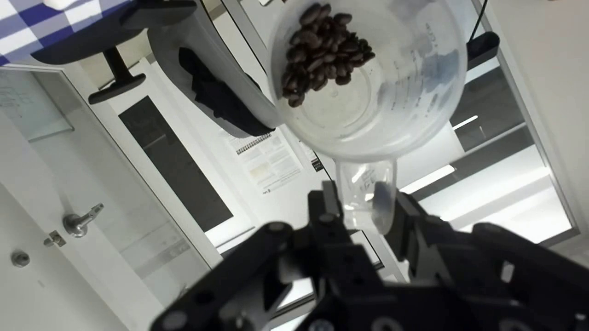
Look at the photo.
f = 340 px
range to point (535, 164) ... 2.84m
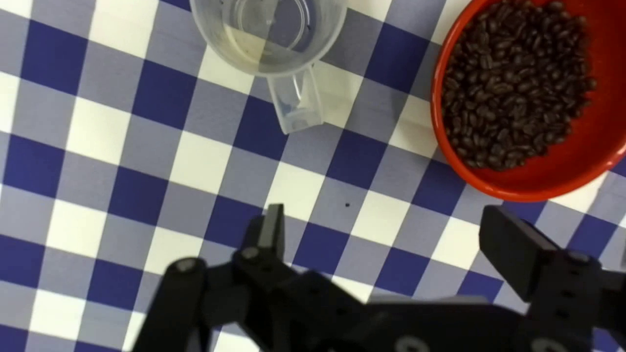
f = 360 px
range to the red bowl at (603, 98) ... 0.27m
